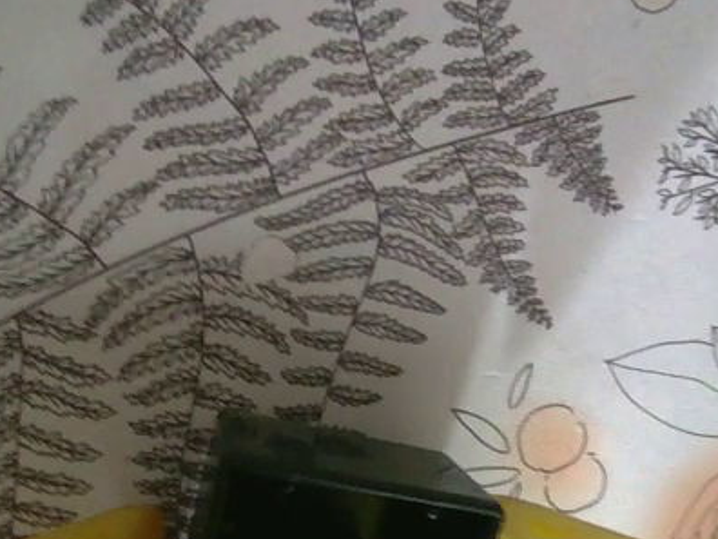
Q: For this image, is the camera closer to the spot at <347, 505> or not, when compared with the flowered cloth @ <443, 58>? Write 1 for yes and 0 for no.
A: 1
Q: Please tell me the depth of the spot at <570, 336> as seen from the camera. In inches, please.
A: 4.1 inches
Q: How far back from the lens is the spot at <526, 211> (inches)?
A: 4.0 inches
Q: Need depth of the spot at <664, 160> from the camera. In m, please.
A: 0.106 meters
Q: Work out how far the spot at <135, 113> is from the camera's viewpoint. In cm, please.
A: 8.9 centimeters
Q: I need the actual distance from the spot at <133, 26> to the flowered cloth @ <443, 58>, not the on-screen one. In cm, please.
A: 4.2 centimeters
